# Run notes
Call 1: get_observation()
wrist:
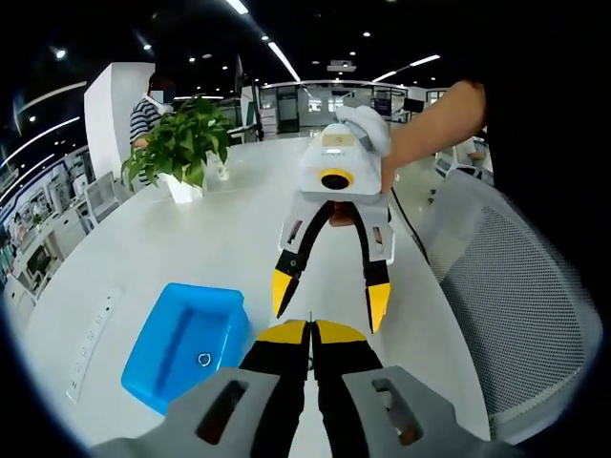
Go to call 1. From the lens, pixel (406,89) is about 451.6 cm away.
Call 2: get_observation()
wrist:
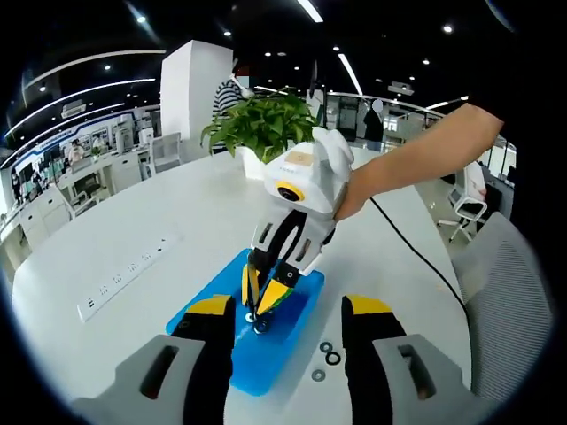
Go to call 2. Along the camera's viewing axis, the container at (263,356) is 16.8 cm out.
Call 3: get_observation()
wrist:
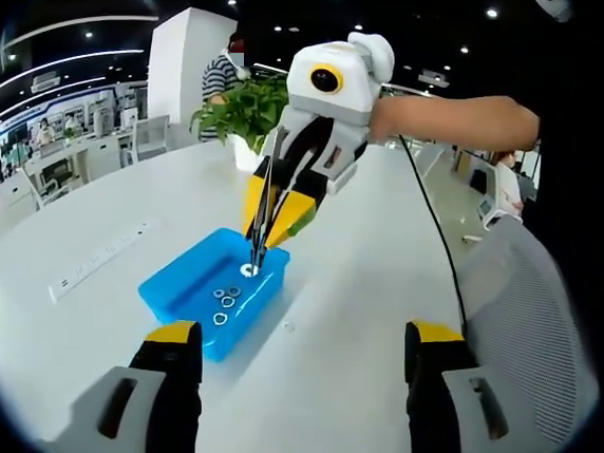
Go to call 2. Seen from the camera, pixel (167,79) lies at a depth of 215.5 cm.
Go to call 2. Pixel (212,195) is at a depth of 55.6 cm.
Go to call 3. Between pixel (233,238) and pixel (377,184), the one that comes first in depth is pixel (233,238).
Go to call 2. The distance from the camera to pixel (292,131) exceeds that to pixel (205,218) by 13.7 cm.
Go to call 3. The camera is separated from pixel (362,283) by 32.6 cm.
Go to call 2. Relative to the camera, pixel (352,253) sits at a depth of 33.4 cm.
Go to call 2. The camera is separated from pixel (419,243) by 35.3 cm.
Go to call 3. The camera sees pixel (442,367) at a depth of 5.8 cm.
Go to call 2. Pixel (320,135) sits 16.3 cm from the camera.
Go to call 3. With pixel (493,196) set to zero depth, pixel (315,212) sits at -131.3 cm.
